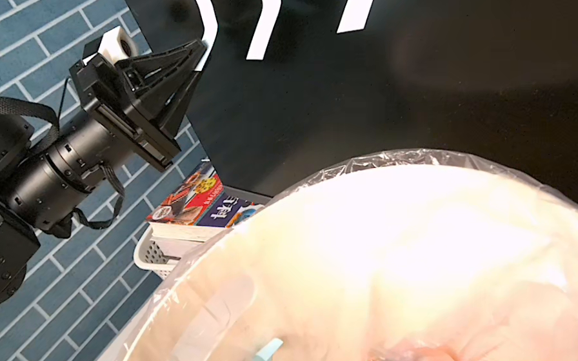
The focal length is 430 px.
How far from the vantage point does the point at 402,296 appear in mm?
343

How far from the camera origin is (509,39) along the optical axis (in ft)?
0.786

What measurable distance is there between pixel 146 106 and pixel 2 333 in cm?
56.4

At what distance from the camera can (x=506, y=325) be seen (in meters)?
0.307

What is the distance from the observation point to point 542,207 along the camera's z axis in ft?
0.725

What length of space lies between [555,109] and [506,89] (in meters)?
0.026

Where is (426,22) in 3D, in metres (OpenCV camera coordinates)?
(0.082, -0.089, 0.260)

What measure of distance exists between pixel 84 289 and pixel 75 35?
16.77 inches

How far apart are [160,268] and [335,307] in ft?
1.471

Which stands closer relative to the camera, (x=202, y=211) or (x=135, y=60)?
(x=135, y=60)

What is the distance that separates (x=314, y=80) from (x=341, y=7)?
0.222ft

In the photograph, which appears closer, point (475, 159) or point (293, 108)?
point (475, 159)

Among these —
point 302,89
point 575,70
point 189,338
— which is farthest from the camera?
point 302,89

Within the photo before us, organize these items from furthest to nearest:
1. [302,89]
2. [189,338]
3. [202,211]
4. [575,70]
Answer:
1. [202,211]
2. [302,89]
3. [189,338]
4. [575,70]

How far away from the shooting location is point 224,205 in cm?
69.9

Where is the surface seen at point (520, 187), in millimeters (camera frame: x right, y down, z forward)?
(118, 3, 229)

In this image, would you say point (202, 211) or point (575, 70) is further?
point (202, 211)

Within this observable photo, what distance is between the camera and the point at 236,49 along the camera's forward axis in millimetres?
383

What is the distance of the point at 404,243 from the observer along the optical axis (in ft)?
1.041

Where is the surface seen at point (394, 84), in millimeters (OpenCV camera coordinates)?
(72, -63, 301)

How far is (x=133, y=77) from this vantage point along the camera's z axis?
1.147ft

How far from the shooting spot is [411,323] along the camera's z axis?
14.00 inches

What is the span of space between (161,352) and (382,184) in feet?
0.575
